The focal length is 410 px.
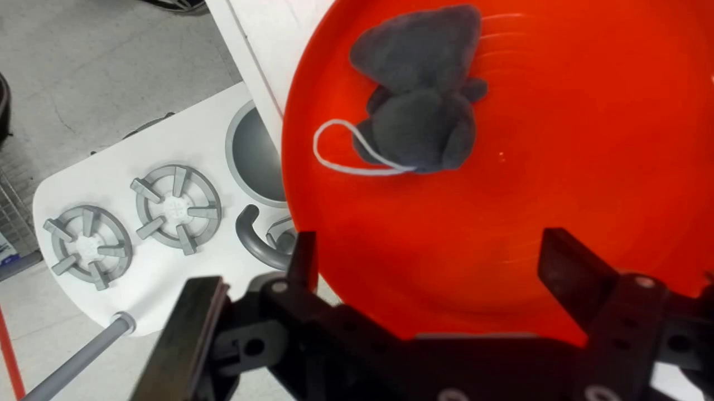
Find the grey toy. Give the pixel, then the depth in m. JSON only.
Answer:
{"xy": [424, 128], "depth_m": 0.137}

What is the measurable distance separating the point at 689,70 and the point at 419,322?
147 mm

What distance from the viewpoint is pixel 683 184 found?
16.3cm

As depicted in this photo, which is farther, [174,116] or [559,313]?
[174,116]

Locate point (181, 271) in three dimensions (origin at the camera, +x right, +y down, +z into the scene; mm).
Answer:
(-277, 113, 648)

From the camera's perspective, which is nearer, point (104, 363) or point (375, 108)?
point (375, 108)

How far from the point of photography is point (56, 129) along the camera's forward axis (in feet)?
3.533

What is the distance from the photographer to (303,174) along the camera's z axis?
0.180 m

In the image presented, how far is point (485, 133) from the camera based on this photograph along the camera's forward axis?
178 millimetres

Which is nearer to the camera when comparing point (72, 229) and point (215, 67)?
point (72, 229)

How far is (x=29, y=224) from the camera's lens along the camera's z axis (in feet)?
3.481

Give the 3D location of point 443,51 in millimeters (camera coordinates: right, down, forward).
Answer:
(30, -51, 139)

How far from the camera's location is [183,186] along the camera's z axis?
59.9 centimetres

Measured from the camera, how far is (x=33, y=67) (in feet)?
3.396

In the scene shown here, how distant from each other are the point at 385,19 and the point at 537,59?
2.53 inches

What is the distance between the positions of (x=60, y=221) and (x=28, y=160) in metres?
0.656

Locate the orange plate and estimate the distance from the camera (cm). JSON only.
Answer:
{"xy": [591, 145], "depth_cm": 17.1}

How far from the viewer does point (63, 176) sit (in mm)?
625

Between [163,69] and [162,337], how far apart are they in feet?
3.460
